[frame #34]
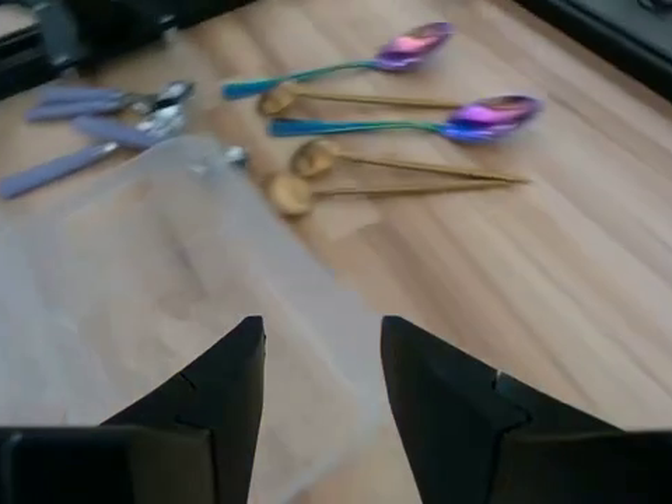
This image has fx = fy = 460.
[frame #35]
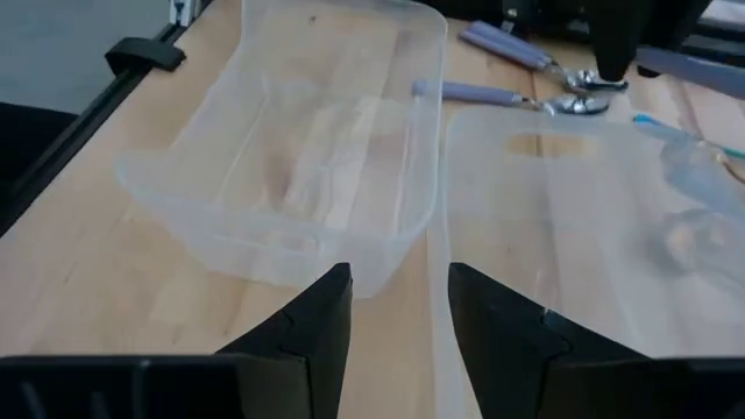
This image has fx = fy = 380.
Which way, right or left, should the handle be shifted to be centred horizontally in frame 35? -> left
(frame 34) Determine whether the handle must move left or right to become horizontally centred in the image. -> right
